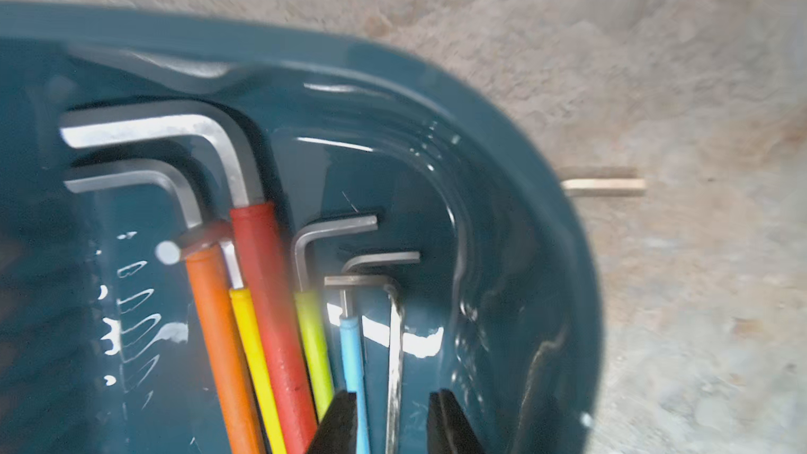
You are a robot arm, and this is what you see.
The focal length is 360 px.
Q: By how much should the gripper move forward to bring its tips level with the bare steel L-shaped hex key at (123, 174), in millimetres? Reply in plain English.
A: Looking down the gripper's axis, the fingertips are behind the bare steel L-shaped hex key at (123, 174) by 40 millimetres.
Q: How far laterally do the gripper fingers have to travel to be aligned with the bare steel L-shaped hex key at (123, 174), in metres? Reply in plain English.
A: In the left-right direction, the bare steel L-shaped hex key at (123, 174) is displaced from the claw by 0.086 metres to the left.
